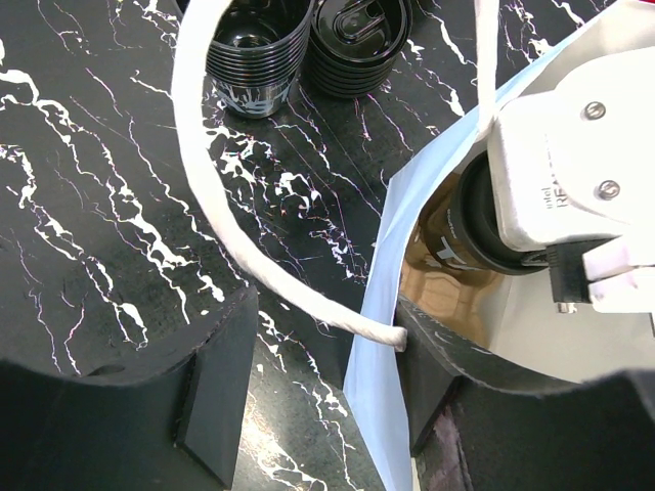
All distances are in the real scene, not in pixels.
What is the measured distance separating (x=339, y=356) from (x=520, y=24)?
15.73 inches

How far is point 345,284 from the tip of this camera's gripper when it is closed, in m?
0.230

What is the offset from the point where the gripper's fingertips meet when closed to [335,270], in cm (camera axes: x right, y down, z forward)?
(0.8, 0.1, 22.9)

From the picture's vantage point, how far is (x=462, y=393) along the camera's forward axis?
71 millimetres

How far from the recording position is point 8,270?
340mm

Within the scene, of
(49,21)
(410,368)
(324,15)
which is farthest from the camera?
(49,21)

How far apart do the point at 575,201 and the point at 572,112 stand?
2.3 centimetres

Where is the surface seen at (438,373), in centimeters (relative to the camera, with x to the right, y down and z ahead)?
(2.3, 2.6, 8.4)

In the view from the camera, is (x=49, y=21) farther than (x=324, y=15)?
Yes

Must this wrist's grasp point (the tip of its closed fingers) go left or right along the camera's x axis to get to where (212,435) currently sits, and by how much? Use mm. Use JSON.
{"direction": "left", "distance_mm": 24}

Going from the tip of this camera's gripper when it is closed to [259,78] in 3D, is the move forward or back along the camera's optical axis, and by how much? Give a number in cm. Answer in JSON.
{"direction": "forward", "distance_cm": 12.7}

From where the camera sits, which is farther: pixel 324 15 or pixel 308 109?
pixel 308 109

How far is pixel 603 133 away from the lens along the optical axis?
0.315ft

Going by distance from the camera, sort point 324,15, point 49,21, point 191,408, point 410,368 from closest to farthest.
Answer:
point 191,408 < point 410,368 < point 324,15 < point 49,21

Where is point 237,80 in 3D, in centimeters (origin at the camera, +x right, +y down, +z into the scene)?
(-6.3, -11.8, 27.7)

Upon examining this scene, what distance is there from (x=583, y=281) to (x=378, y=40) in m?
0.308

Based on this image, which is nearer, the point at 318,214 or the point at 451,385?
the point at 451,385

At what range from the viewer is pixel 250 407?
1.176 ft

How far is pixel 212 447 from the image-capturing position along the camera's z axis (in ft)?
0.294

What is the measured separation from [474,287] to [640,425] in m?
0.332

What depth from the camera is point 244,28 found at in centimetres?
32.5

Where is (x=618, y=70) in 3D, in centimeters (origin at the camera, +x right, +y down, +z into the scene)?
(7.2, -4.4, 9.7)

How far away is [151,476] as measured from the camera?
0.065m

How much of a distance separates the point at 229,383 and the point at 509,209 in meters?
0.088

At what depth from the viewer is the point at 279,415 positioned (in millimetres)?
362

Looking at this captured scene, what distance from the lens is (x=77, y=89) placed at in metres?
0.358

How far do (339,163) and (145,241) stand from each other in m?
0.193
